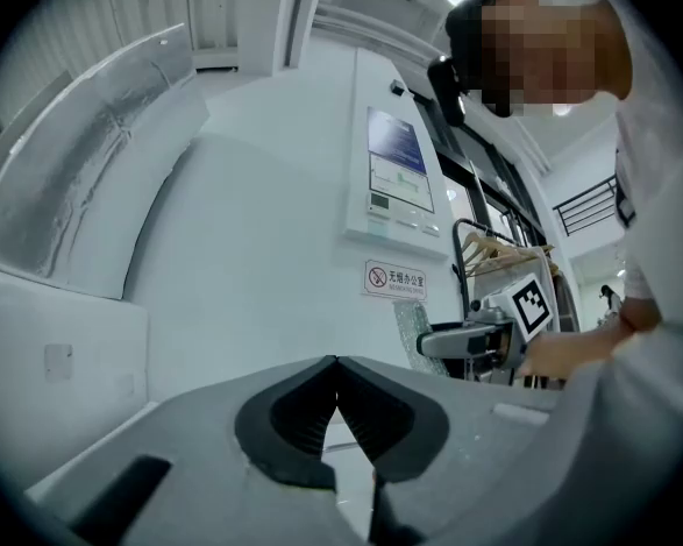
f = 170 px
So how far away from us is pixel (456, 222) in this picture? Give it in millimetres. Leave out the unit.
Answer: 697
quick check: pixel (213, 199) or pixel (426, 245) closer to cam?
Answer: pixel (213, 199)
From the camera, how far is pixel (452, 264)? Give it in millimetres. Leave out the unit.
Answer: 632
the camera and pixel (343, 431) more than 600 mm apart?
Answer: no
